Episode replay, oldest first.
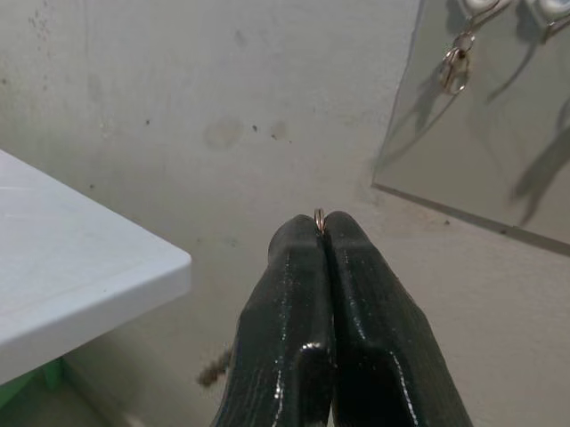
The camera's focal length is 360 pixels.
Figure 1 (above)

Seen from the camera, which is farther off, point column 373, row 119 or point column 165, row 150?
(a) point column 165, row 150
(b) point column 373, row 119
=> (a)
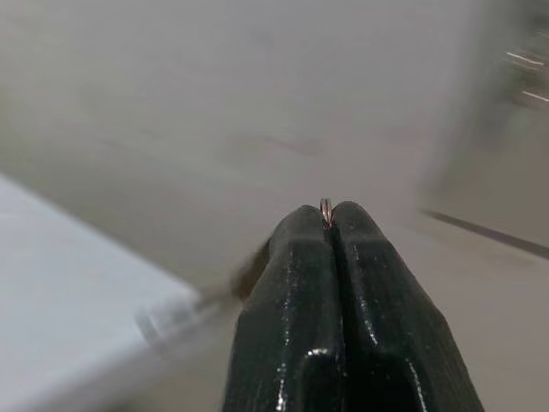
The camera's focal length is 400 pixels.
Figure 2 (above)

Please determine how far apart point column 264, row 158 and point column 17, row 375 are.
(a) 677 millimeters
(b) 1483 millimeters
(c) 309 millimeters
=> (c)
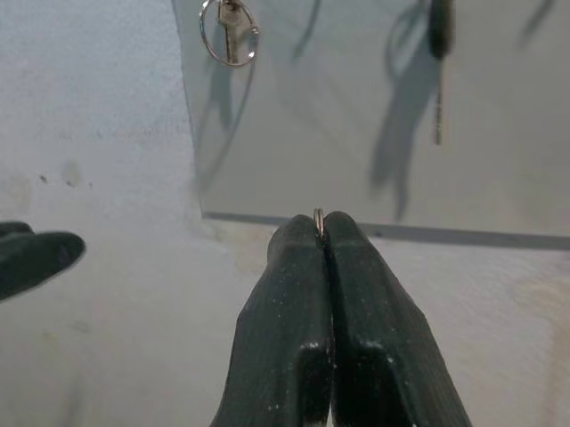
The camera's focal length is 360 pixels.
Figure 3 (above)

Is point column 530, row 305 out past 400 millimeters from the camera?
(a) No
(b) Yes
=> (a)
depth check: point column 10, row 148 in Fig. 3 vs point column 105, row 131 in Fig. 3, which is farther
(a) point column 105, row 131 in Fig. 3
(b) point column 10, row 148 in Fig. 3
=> (b)
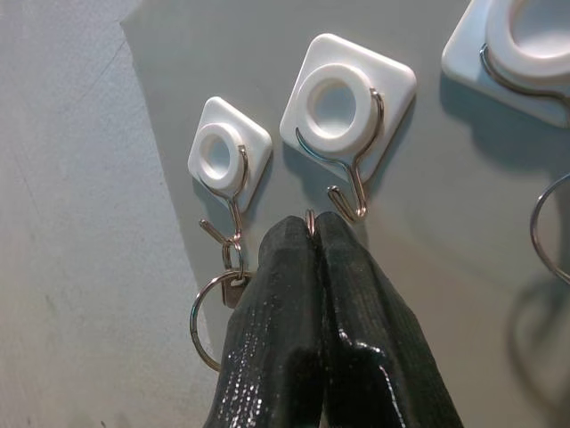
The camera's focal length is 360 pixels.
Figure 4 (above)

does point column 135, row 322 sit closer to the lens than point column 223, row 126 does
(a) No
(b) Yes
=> (a)
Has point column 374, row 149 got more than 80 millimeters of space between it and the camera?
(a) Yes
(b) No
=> (a)
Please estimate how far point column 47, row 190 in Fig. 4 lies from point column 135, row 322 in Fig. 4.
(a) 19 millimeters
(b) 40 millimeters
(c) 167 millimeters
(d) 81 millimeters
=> (c)
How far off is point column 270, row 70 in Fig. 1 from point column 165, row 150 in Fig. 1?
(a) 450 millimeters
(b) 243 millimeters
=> (b)
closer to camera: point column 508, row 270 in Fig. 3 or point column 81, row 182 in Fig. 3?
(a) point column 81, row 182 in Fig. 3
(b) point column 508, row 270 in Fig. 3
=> (b)
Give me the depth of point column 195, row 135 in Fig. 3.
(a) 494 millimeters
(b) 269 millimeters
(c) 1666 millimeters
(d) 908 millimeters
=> (b)
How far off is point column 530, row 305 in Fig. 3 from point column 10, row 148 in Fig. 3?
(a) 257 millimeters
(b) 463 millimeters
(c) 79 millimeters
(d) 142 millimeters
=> (b)
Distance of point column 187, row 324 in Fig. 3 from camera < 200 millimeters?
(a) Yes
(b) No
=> (b)
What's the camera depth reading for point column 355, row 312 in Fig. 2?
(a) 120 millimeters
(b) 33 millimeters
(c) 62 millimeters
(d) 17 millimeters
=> (c)
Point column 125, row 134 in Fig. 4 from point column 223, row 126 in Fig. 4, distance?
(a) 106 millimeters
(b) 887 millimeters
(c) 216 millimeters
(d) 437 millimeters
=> (a)
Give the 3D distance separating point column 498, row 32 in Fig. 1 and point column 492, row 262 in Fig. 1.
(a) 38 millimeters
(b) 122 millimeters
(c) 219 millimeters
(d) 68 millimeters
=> (c)
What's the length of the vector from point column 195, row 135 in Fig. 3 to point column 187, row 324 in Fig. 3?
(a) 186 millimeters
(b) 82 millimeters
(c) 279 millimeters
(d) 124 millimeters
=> (a)
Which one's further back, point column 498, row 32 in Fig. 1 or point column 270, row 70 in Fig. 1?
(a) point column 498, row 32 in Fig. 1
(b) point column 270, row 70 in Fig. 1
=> (b)
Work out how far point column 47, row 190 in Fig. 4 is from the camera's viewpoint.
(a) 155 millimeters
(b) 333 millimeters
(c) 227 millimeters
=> (b)
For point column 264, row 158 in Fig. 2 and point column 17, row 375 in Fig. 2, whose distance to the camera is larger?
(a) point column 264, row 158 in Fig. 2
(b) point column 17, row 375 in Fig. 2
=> (a)
